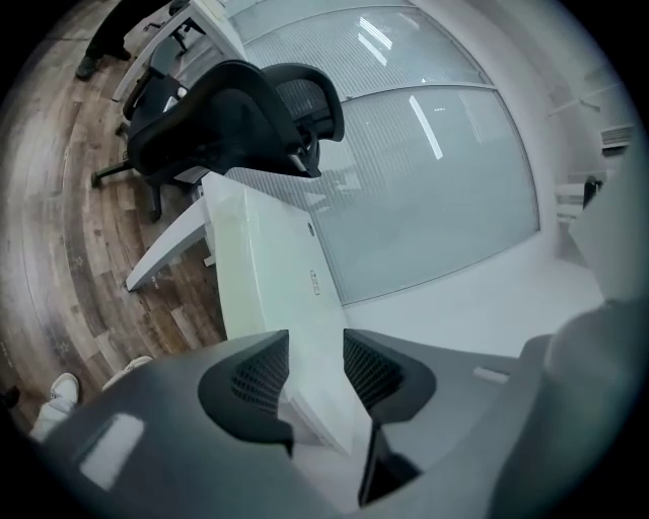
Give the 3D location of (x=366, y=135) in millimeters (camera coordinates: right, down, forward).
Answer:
(220, -618, 633)

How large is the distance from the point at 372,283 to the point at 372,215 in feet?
1.182

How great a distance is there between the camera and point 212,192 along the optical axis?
18.5cm

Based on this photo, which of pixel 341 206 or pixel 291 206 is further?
pixel 341 206

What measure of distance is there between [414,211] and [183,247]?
3.002ft

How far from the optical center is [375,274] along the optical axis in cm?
79.1

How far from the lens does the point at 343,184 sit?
715 millimetres

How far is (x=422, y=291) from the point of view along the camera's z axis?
2.462 ft

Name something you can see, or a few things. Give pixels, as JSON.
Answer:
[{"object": "folder", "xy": [265, 252]}]

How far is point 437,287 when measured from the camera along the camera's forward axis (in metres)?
0.731

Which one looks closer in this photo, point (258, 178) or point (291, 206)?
point (291, 206)

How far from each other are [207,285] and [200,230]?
0.792m

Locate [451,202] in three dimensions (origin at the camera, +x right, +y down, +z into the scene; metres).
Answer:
(0.677, -0.293, 0.638)

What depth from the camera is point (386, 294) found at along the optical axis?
2.623 feet

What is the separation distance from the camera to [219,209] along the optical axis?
0.190 metres

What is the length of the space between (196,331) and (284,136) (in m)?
0.984

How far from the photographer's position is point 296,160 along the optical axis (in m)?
0.335

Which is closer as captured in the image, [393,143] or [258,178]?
[393,143]
